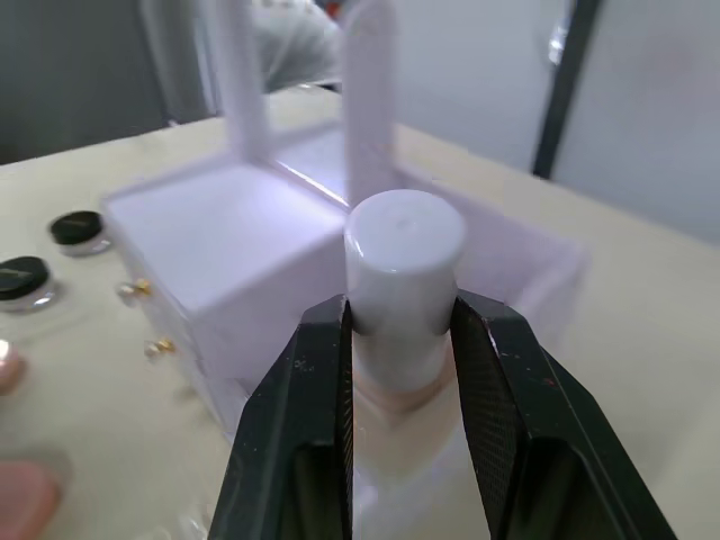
What's the camera's distance to the point at [28, 345] (metres)? Format: JSON
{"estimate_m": 0.360}

Which one's further back, the point at [257, 420] or the point at [179, 399]? Format: JSON
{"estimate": "point at [179, 399]"}

Tell me if the point at [222, 39] is farther away than the point at [399, 195]. Format: JSON
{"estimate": true}

How far into the scene is the point at [390, 250], counting from the camera (metres)? Format: JSON
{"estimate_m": 0.083}

Tell me the distance between the camera and the point at [298, 269]. [metres] Format: JSON
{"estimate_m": 0.252}

Give the 3D distance separating the point at [298, 269] and the point at [390, 250]. [metres] Format: JSON
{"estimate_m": 0.174}

